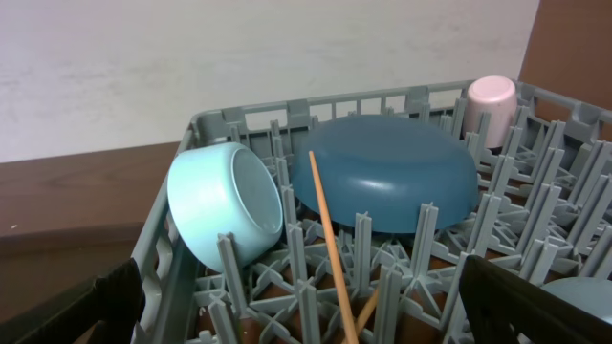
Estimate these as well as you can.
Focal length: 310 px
| distance camera to the spot at pixel x=472, y=127 (centimetres) | 44.3 |
| the spot at pixel x=57, y=189 or the spot at pixel x=414, y=230 farther away | spot at pixel x=57, y=189 |
| closest between the spot at pixel x=355, y=106 and the spot at pixel x=295, y=190 | spot at pixel x=295, y=190 |
| measured depth of the spot at pixel x=260, y=235 (centimetres) | 24.7 |
